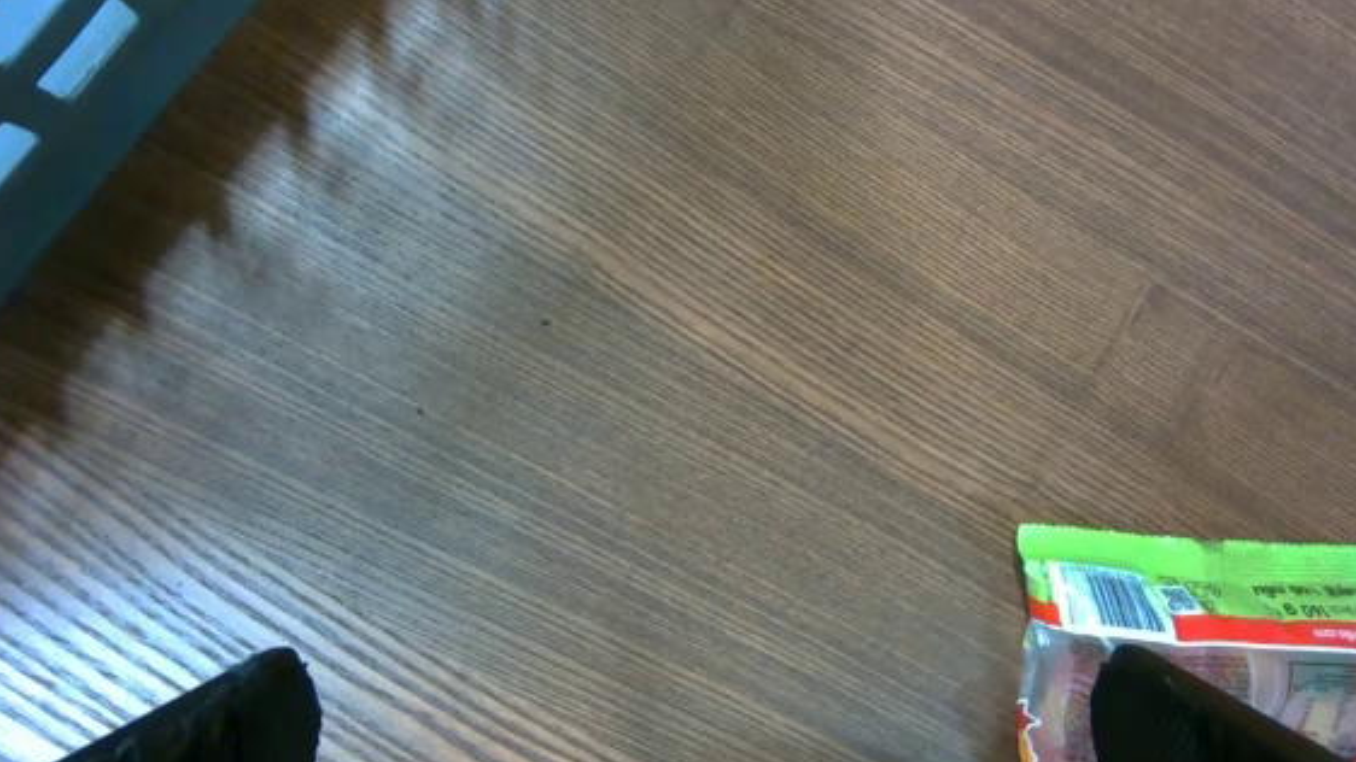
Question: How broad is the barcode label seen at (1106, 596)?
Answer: 2.1 cm

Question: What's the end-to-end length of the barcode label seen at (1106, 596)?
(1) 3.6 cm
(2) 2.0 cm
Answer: (1) 3.6 cm

